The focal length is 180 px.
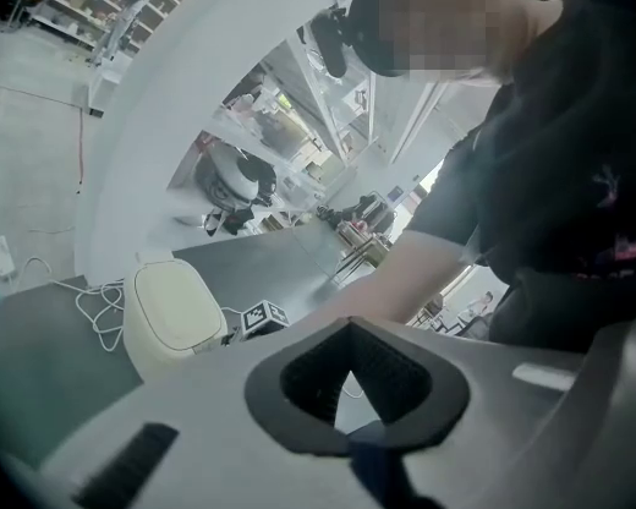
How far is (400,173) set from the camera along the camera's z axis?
4844mm

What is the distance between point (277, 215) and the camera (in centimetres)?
230.1

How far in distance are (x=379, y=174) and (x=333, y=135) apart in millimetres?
4347

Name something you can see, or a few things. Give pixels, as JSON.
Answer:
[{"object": "bin", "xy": [174, 310]}]

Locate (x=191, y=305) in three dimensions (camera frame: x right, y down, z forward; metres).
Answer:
(-0.339, 0.141, 0.454)

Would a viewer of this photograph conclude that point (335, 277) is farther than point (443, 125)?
No

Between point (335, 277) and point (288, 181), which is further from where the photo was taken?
point (335, 277)

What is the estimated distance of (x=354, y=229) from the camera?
13.385ft

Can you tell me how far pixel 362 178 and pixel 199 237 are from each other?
16.107 ft

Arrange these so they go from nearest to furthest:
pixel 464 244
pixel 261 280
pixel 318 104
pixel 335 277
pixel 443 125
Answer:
pixel 464 244
pixel 318 104
pixel 261 280
pixel 335 277
pixel 443 125

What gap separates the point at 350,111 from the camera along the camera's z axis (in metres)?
1.096

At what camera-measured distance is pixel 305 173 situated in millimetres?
1650

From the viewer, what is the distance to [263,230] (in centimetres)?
205.7

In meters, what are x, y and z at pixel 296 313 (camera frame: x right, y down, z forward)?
(-0.155, 0.424, 1.312)

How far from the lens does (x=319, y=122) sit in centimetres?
116.6

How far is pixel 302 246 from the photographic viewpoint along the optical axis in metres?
2.309

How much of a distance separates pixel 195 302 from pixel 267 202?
1.078 meters

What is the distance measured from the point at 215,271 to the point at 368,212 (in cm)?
459.0
